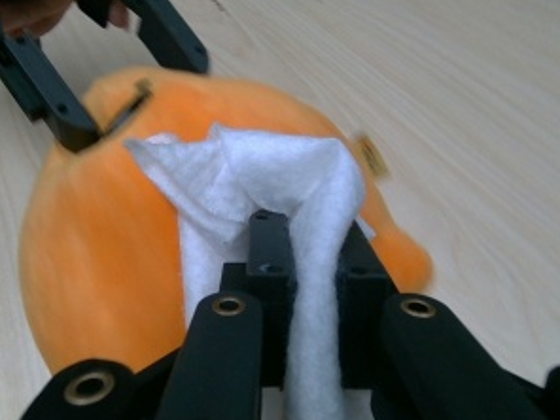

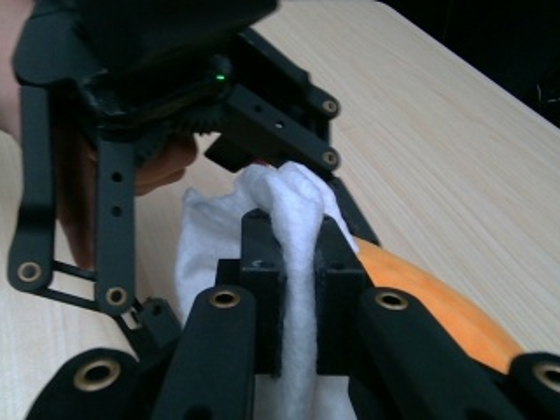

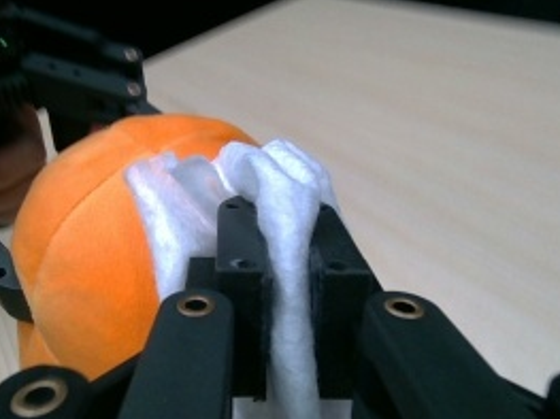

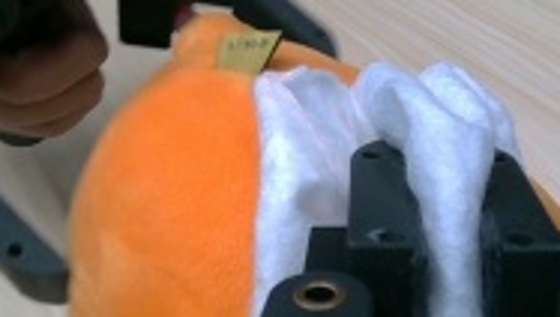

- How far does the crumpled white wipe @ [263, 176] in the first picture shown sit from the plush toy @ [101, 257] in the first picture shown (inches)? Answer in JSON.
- {"result_in": 1.7}
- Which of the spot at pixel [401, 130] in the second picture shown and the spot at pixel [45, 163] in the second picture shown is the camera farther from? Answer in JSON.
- {"result": "spot at pixel [401, 130] in the second picture shown"}
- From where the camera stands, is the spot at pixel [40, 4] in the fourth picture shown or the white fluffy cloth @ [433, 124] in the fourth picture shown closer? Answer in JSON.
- {"result": "white fluffy cloth @ [433, 124] in the fourth picture shown"}
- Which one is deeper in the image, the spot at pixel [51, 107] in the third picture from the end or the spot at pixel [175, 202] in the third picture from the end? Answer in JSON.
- {"result": "spot at pixel [175, 202] in the third picture from the end"}
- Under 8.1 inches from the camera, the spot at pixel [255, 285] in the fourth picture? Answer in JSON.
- {"result": true}
